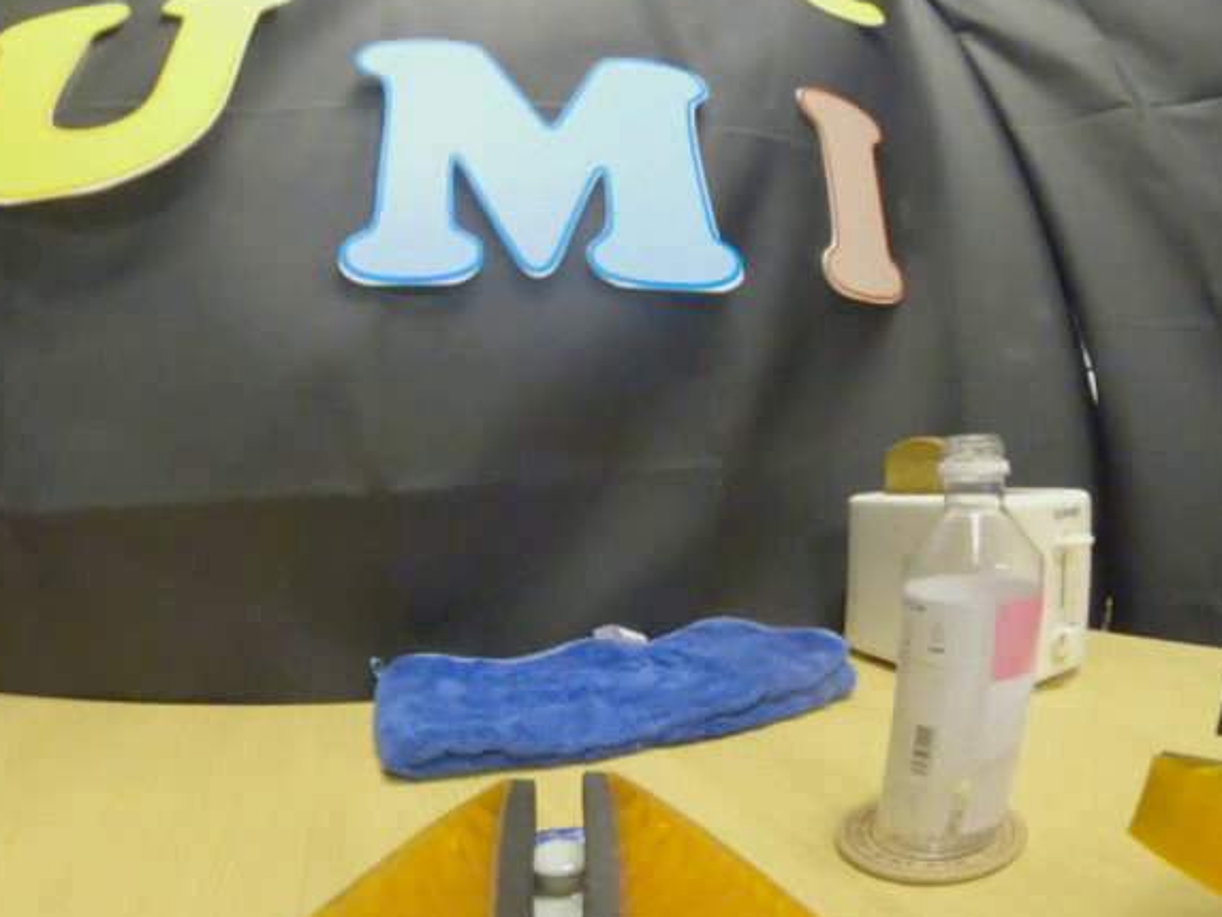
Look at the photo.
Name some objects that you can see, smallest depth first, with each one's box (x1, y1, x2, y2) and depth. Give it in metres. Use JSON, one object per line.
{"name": "clear plastic bottle", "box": [874, 434, 1045, 859], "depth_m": 0.228}
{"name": "round cork coaster", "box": [835, 804, 1025, 885], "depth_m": 0.260}
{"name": "blue towel", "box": [374, 618, 855, 778], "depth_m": 0.482}
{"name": "blue letter M", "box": [338, 38, 743, 293], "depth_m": 0.552}
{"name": "white toaster", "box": [844, 487, 1094, 680], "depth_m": 0.565}

